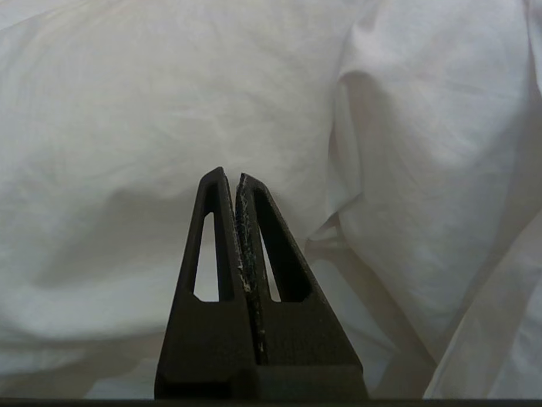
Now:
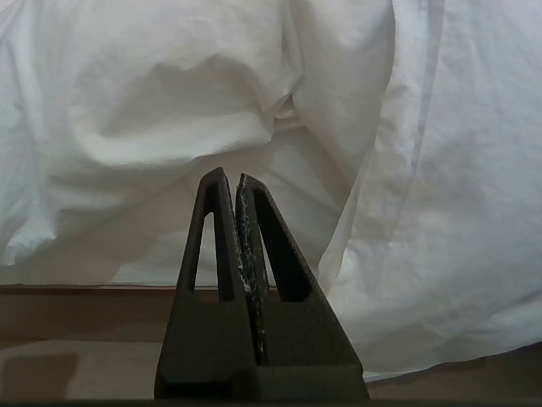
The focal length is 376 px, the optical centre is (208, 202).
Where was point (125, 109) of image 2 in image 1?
[73, 249]
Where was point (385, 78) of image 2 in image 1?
[510, 216]
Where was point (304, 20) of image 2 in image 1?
[376, 120]
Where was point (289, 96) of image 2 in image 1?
[334, 214]
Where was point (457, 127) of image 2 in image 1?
out of view
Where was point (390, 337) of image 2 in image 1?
out of view
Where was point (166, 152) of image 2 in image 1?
[141, 310]
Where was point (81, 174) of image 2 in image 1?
[10, 340]
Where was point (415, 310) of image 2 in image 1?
out of view
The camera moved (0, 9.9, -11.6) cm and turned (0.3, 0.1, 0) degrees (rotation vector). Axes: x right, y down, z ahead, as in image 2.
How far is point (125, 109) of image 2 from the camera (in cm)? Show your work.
Match in image 1: (73, 249)
Lens distortion: small
Without the rotation = (73, 249) rotated by (-0.3, -0.1, 0) degrees = (72, 251)
Shift in y = 251 − 109 = 142 px
Pixels from centre = 251 − 202 = 49 px
Depth = (focal length × move down − pixels from centre × move ahead) ÷ shift = (376 × 9.9 − 49 × (-11.6)) ÷ 142 = (3722.4 − (-568.4)) ÷ 142 = 4290.8 ÷ 142 = 30.2 cm
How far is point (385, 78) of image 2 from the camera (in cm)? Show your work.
Match in image 1: (510, 216)
Lens distortion: too large to triangulate
Depth by eye ≈ 27.6 cm
